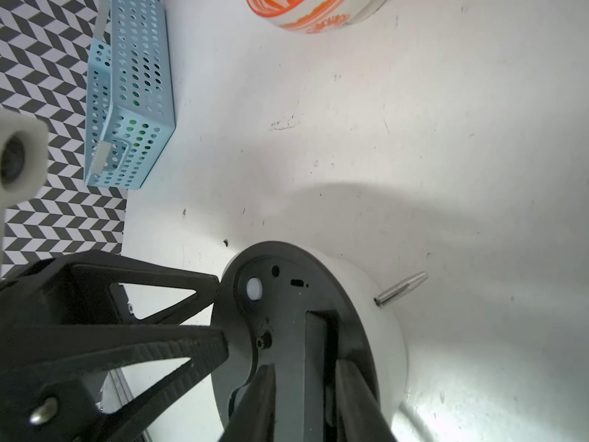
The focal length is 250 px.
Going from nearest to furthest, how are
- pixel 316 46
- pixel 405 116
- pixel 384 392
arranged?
pixel 384 392
pixel 405 116
pixel 316 46

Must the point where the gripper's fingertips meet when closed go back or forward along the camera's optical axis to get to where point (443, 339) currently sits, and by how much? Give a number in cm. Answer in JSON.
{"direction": "forward", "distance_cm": 2.4}

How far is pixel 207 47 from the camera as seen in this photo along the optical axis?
31.2 cm

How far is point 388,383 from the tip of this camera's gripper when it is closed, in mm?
34

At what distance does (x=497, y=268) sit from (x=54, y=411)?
0.588 feet

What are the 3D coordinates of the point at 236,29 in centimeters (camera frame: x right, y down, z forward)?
(-6.2, -19.1, 27.1)

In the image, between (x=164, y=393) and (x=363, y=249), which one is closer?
(x=164, y=393)

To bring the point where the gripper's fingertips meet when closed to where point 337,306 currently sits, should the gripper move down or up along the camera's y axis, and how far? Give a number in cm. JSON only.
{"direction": "up", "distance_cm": 2.4}

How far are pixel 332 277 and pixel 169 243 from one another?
31.3 cm

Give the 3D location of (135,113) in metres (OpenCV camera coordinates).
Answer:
(-0.202, -0.127, 0.312)

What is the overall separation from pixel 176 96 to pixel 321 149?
300 millimetres

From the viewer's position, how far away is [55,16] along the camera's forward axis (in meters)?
0.435

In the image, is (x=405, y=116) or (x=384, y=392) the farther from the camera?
(x=405, y=116)

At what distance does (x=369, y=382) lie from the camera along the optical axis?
0.084 metres

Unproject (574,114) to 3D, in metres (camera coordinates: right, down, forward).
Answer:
(0.105, -0.037, 0.096)

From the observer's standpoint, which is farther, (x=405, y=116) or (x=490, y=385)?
(x=405, y=116)

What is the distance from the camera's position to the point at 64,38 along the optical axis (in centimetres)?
44.7

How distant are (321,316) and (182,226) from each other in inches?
10.81

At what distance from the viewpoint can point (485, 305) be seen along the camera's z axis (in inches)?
4.24

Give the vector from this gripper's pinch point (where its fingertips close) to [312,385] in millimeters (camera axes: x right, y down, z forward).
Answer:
(4, 4, -1)

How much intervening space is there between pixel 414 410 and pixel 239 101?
266mm

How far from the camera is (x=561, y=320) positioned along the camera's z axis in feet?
0.303

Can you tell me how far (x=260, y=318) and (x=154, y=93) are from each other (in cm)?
35.5

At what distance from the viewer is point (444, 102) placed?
126 millimetres

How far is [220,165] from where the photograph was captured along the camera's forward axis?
26.6cm

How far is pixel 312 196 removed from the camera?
0.579ft

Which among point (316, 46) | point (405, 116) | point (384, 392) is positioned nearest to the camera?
point (384, 392)
